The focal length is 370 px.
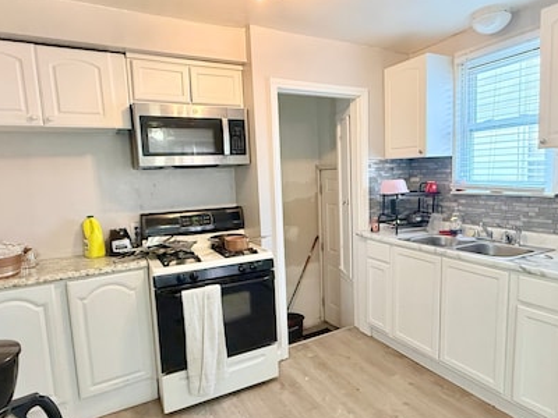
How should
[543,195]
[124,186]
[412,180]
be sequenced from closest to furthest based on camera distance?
[543,195], [124,186], [412,180]

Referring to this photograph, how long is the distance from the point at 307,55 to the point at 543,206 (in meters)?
1.96

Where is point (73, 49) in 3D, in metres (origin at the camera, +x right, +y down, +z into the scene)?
(-1.22, -0.95, 2.34)

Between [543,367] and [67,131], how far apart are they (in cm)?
315

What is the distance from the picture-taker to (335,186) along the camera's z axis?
11.9ft

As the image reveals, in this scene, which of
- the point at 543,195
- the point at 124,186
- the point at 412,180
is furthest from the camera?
the point at 412,180

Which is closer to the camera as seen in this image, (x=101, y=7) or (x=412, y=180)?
(x=101, y=7)

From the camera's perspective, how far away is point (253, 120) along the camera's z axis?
2.71m

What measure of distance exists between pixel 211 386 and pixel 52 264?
49.3 inches

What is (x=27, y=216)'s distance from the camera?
253 cm

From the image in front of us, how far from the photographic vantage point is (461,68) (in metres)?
2.80

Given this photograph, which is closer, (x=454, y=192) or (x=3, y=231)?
(x=3, y=231)

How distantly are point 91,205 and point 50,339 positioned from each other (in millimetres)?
911

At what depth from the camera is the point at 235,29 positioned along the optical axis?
8.74 ft

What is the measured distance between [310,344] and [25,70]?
8.82 feet

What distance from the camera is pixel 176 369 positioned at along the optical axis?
2245 millimetres

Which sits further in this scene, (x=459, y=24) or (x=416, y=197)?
(x=416, y=197)

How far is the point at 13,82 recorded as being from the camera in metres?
2.21

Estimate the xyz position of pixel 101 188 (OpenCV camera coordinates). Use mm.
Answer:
(-1227, -138, 2700)

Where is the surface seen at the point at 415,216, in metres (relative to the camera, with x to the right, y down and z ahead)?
(1.20, 0.07, 3.18)

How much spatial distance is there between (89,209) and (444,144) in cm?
266

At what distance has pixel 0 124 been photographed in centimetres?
220

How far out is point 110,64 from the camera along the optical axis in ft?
7.92
